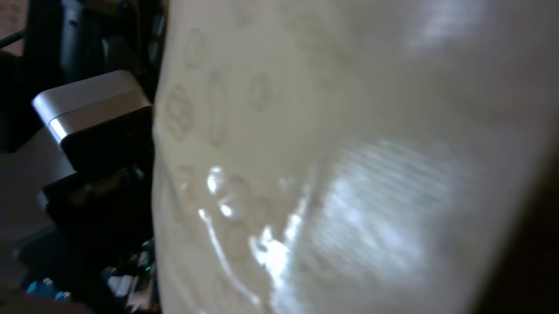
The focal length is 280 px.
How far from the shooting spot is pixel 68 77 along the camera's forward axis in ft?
0.455
